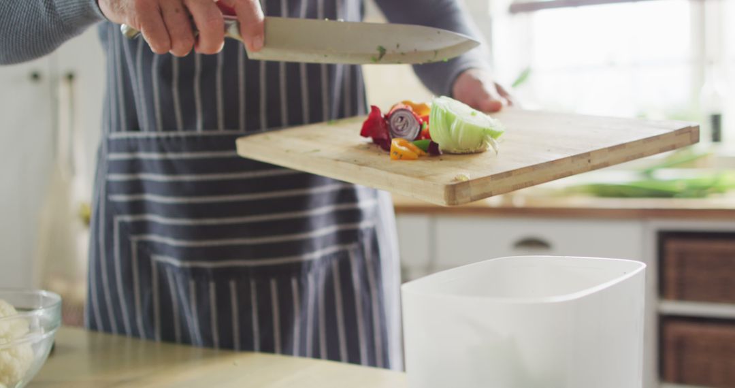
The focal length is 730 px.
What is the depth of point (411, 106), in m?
0.89
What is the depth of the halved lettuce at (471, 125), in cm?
77.3
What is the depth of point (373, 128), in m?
0.86
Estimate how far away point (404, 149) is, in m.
0.77
